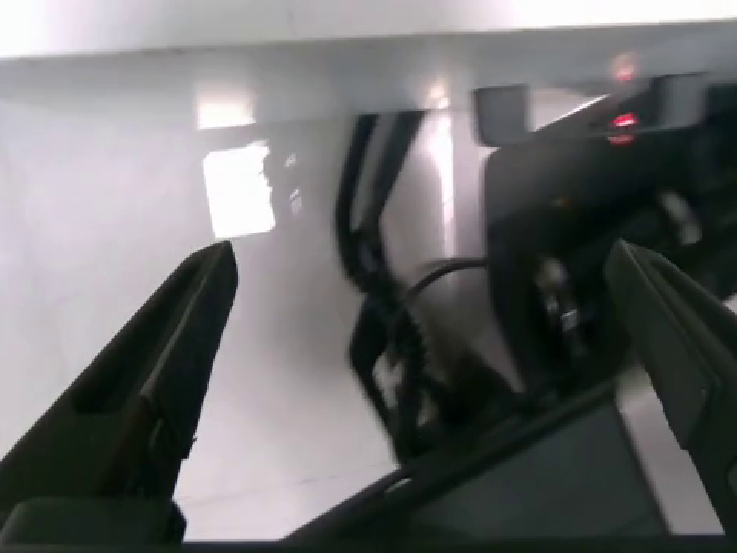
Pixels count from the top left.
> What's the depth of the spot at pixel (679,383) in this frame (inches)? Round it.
4in.
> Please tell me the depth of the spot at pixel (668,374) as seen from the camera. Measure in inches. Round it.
4in.
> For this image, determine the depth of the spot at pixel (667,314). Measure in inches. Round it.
4in.
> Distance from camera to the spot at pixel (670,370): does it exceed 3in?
Yes.
